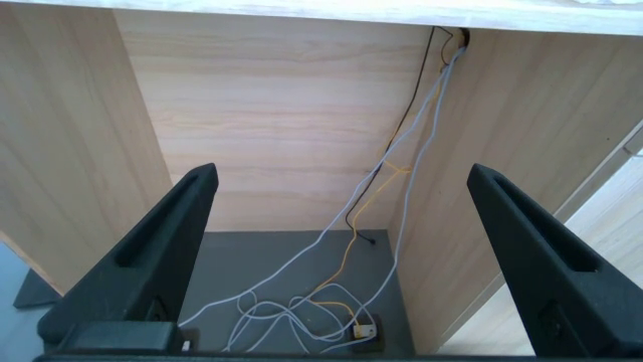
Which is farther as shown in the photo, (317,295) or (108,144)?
(317,295)

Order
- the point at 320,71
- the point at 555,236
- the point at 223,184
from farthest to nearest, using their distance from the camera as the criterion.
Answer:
the point at 223,184 → the point at 320,71 → the point at 555,236

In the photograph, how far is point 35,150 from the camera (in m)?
0.462

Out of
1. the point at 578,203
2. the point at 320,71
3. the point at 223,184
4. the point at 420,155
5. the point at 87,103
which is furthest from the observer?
the point at 223,184

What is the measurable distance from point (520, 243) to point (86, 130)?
26.45 inches

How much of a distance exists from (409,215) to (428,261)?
0.168m

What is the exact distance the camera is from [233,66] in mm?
767

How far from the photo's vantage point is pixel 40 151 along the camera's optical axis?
47.1 cm

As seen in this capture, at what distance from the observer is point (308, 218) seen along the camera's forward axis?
1.171 m

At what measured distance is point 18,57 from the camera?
1.437 ft

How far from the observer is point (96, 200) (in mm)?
608

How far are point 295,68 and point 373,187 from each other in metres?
0.460

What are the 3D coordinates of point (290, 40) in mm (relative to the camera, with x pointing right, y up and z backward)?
(-62, 325, -731)

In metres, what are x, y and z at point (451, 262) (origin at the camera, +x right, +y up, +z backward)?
(0.305, -0.165, -0.786)

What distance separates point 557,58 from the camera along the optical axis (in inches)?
19.13

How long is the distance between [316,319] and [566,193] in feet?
2.480

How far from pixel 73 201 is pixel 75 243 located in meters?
0.068

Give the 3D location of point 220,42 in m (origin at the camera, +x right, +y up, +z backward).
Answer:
(-0.212, 0.318, -0.725)

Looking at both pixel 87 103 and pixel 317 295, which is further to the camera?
pixel 317 295

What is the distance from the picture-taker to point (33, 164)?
1.503 feet

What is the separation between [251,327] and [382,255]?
1.568 ft

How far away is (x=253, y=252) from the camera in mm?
1141
